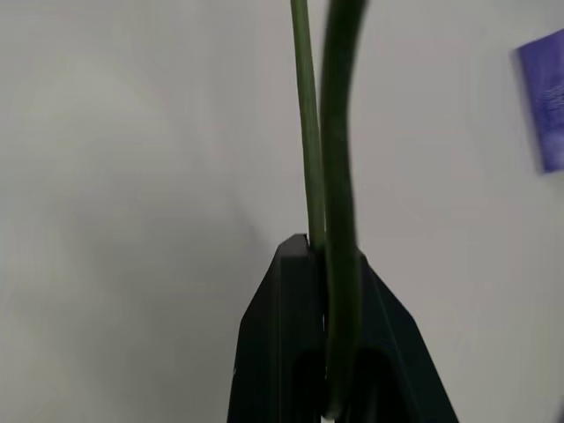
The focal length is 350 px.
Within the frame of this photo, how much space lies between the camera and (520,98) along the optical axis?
31.3 centimetres

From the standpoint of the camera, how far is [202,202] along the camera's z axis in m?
0.139

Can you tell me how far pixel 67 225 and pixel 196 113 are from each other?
2.49 inches

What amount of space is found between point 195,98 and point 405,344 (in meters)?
0.118

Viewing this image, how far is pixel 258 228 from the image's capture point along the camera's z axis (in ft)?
0.491

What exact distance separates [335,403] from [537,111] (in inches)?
13.83

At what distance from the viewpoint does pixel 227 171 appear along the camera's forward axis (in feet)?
0.476

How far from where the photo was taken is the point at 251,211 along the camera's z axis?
14.9cm

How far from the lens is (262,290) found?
0.234 feet

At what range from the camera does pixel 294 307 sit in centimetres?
6.6

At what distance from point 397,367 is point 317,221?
0.036 meters

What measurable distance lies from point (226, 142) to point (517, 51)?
1.010 ft

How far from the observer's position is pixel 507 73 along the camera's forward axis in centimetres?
31.2

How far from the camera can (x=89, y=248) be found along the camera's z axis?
0.384ft

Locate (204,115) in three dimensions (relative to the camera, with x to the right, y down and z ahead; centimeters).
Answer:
(-3.0, -3.9, 14.1)

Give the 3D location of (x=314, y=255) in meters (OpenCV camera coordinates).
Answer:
(0.008, 0.010, 0.078)

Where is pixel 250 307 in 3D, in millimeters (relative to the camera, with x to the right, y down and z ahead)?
(-6, 19, 68)
